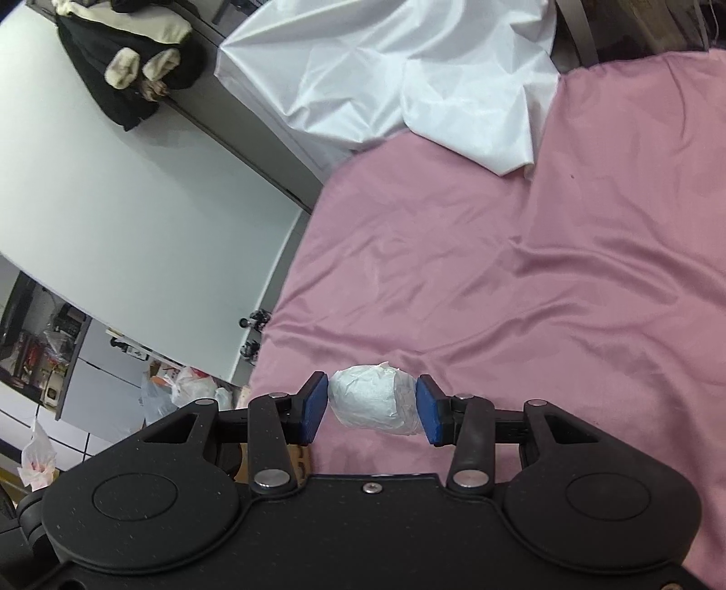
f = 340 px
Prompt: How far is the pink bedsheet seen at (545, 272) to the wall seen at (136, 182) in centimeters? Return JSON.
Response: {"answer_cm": 138}

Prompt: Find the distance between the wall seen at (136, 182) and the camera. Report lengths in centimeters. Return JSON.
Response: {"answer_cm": 103}

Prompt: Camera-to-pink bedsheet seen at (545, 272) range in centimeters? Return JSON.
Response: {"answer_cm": 23}

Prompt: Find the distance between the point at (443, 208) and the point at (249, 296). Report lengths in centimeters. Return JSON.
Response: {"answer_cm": 122}

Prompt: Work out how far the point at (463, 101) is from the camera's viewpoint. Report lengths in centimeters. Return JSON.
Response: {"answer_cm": 39}

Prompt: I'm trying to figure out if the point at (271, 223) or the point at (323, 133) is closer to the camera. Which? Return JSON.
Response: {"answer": "point at (323, 133)"}

